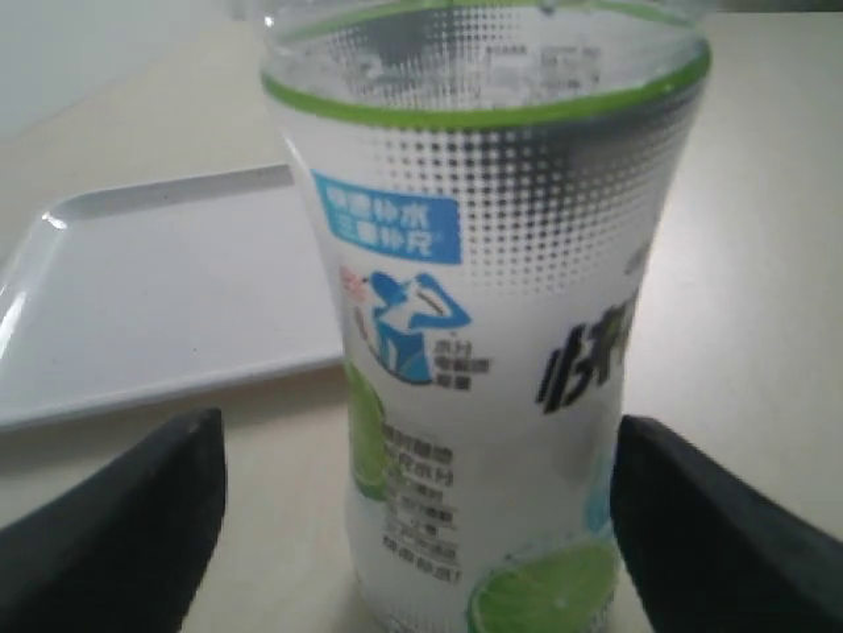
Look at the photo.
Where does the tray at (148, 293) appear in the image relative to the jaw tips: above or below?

Above.

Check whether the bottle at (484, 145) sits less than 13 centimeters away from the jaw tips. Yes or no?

Yes.

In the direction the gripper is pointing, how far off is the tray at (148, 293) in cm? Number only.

16.9

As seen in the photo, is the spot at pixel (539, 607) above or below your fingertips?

Below.

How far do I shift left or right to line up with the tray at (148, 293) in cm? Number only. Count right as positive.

-12.2

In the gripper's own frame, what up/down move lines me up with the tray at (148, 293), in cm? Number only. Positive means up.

-3.2

